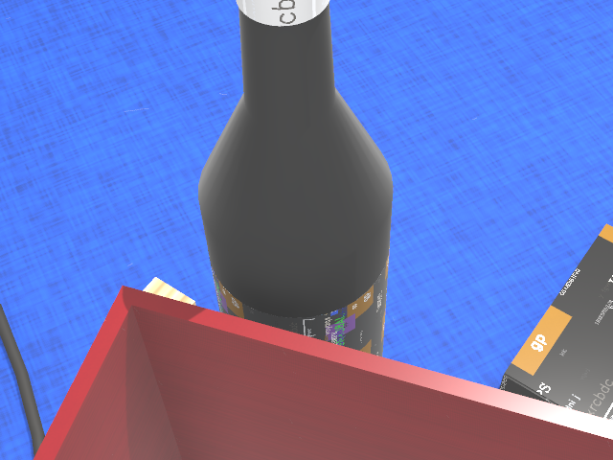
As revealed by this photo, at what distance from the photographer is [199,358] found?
0.41 metres

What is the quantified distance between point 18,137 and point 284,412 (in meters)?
0.33

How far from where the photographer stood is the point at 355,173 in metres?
0.37

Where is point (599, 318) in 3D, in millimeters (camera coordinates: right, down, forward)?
(158, 48, 551)

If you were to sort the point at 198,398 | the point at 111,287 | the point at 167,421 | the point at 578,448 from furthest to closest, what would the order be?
the point at 111,287 → the point at 167,421 → the point at 198,398 → the point at 578,448

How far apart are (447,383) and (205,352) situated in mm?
97

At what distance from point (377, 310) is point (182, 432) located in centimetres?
11.5

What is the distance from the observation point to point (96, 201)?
63.0 cm

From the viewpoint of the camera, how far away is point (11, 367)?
0.56 m

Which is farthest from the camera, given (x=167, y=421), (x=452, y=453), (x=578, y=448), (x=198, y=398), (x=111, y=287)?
(x=111, y=287)

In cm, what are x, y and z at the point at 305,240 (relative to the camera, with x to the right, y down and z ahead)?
(-0.1, 0.4, 36.8)

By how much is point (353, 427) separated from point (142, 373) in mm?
89

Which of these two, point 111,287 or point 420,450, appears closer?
point 420,450

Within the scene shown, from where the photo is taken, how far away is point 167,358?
0.41 m

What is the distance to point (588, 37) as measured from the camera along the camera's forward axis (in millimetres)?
700

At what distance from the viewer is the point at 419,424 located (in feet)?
1.27

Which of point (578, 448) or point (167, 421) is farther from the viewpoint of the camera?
point (167, 421)

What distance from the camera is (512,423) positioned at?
362mm

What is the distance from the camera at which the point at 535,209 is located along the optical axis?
616 mm

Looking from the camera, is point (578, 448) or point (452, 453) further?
point (452, 453)

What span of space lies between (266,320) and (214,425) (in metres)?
0.07

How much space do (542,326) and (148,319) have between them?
0.25 m

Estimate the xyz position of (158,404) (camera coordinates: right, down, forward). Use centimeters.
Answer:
(-6.5, 7.7, 44.8)
